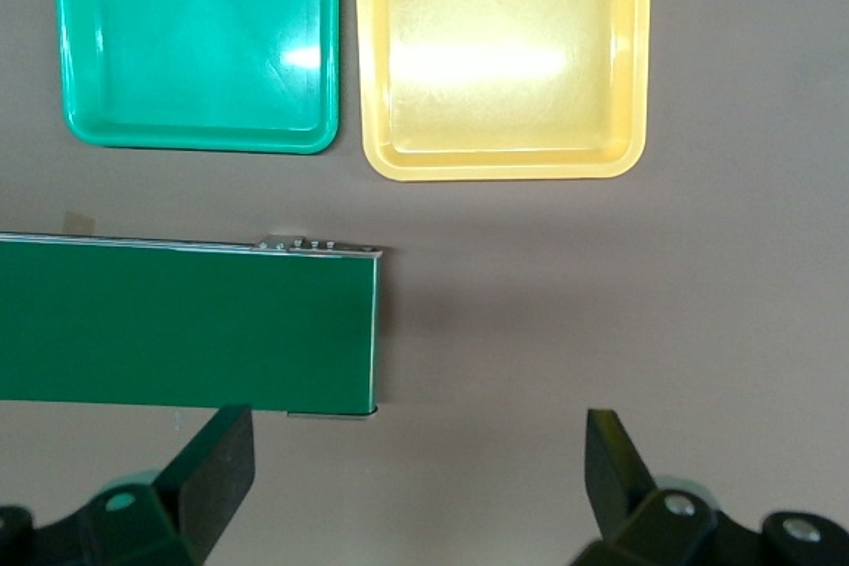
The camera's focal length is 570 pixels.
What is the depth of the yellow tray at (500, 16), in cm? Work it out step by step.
True size: about 26.4 cm
Edge pixels: (358, 21), (648, 21)
Size in pixels = 648 - 358 = 290 px
Distance from the camera = focal length * true size / size in pixels = 570 * 26.4 / 290 = 51.9 cm
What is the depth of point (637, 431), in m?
0.61
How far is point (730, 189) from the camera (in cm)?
56.9
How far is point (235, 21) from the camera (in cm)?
53.4
